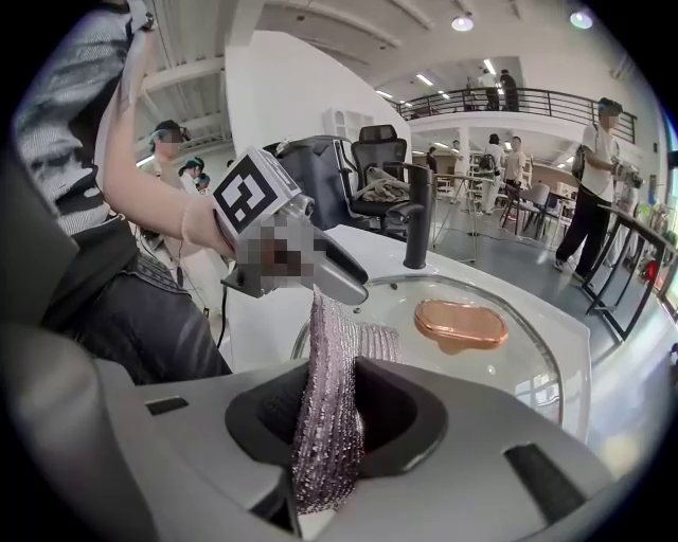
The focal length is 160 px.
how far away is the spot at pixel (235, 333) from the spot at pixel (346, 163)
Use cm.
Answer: ~157.5 centimetres
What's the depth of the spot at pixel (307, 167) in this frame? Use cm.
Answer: ~116.4 centimetres
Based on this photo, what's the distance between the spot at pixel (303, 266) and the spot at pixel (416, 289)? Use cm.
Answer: ~18.1 centimetres
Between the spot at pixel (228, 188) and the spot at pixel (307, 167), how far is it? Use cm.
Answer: ~133.7 centimetres
